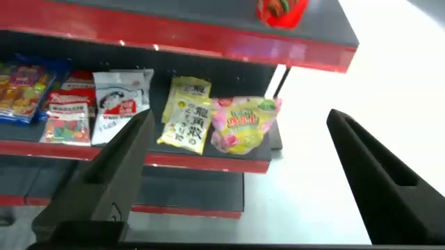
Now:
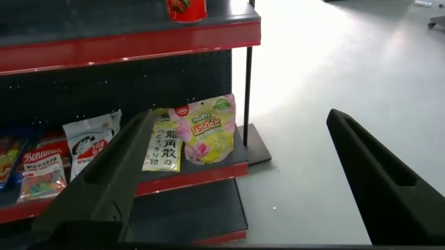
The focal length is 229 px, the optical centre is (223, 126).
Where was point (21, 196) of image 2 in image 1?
[45, 136]
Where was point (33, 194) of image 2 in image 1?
[56, 137]
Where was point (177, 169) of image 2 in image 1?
[200, 152]
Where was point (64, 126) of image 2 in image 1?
[94, 74]
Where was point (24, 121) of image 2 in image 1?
[54, 54]
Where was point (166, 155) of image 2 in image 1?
[192, 133]
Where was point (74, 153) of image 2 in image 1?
[101, 106]
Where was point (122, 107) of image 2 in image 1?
[155, 66]
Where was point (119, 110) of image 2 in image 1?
[151, 69]
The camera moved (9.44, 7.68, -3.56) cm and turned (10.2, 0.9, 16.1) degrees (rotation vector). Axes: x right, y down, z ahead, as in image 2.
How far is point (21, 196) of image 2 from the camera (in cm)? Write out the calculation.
Match in image 1: (45, 136)
Lens distortion: small
Corrected for the turn = (45, 136) rotated by (-10.2, -0.9, -16.1) degrees = (47, 231)
Parallax in y = 231 - 196 = 35 px
Pixels from centre = 231 - 126 = 105 px
Depth = (focal length · move down - pixels from centre · move ahead) / parallax = (229 · 7.68 - 105 · (-3.56)) / 35 = (1758.72 - (-373.8)) / 35 = 2132.52 / 35 = 60.9 cm
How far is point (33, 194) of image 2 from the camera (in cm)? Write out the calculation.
Match in image 1: (56, 137)
Lens distortion: small
Corrected for the turn = (56, 137) rotated by (-10.2, -0.9, -16.1) degrees = (59, 228)
Parallax in y = 228 - 194 = 34 px
Pixels from centre = 228 - 126 = 102 px
Depth = (focal length · move down - pixels from centre · move ahead) / parallax = (229 · 7.68 - 102 · (-3.56)) / 34 = (1758.72 - (-363.12)) / 34 = 2121.84 / 34 = 62.4 cm
